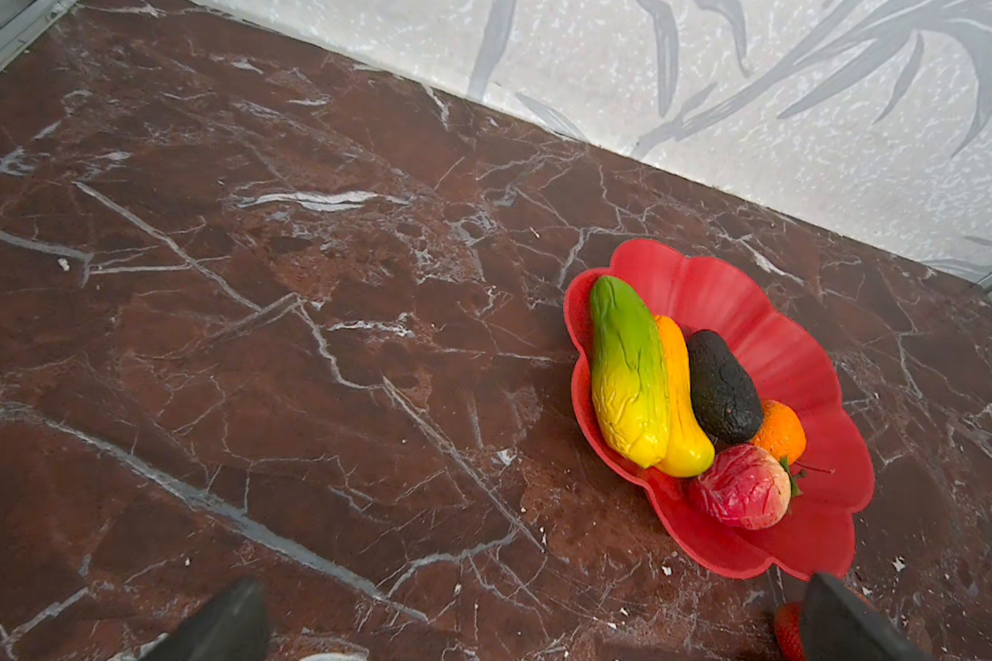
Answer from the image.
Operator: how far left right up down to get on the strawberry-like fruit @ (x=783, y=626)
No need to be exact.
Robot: 165 millimetres right; 246 millimetres down.
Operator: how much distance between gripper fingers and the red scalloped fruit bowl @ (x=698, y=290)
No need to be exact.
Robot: 406 millimetres.
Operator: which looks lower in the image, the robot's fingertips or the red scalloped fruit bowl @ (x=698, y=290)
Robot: The robot's fingertips.
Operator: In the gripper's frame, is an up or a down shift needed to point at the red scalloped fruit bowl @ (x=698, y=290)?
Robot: Down.
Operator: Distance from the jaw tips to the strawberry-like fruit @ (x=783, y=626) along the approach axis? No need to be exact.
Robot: 160 millimetres.
